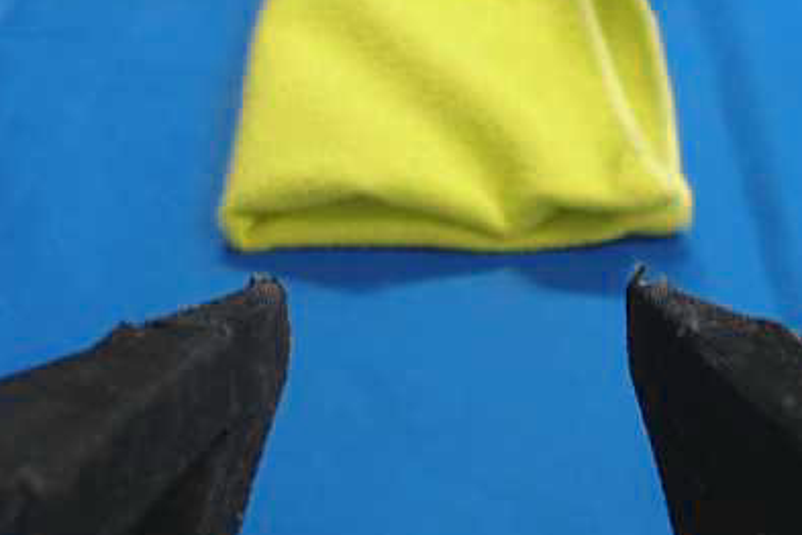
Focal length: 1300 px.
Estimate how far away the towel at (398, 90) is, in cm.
44.2
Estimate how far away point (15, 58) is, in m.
0.490
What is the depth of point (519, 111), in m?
0.432
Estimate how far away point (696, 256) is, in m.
0.413
